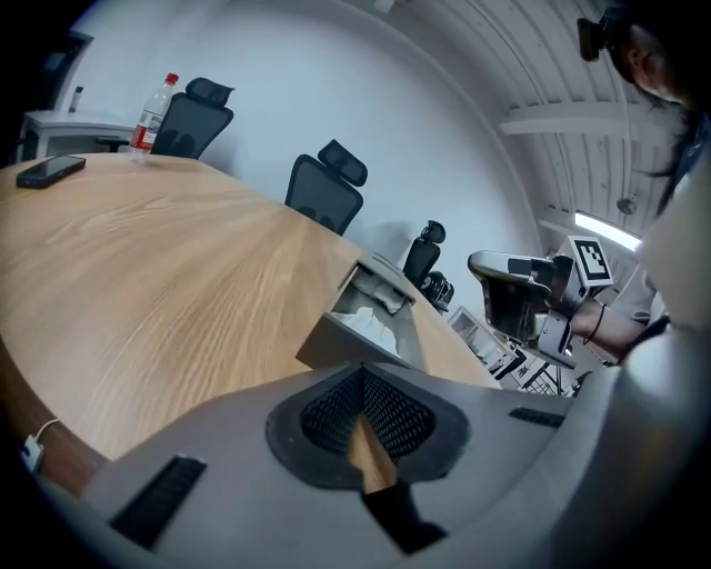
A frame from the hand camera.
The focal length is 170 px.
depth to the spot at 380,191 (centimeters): 144.4
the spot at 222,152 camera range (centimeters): 96.2
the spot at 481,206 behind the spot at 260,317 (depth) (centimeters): 154.8
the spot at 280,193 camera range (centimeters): 127.3
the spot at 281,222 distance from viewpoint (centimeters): 42.5
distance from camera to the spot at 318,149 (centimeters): 116.8
